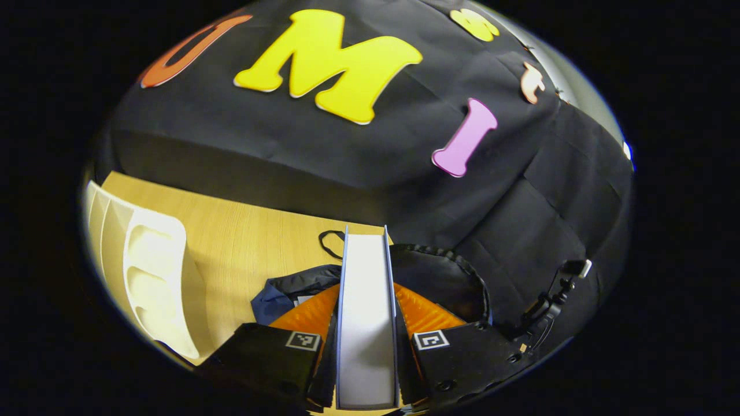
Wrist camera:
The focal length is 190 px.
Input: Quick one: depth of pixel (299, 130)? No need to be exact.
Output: 0.36 m.
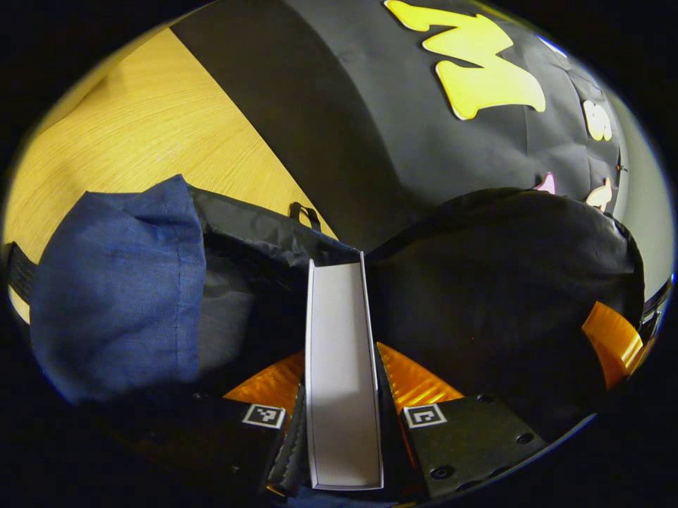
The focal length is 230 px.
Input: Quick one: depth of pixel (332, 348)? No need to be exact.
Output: 0.11 m.
